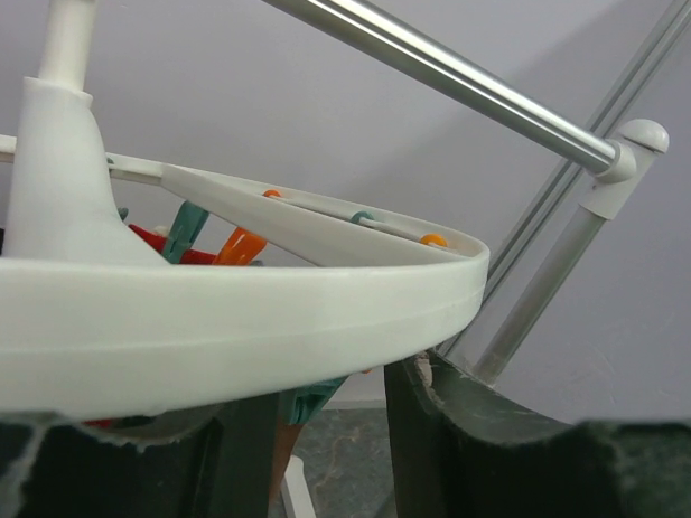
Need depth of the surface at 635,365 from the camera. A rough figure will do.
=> Approximately 0.66 m.
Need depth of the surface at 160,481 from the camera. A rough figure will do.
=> Approximately 0.05 m.
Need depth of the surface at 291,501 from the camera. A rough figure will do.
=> Approximately 0.62 m.
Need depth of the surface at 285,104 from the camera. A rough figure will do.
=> Approximately 0.53 m.
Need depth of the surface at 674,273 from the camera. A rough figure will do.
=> Approximately 0.65 m.
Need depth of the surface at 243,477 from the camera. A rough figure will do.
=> Approximately 0.08 m.
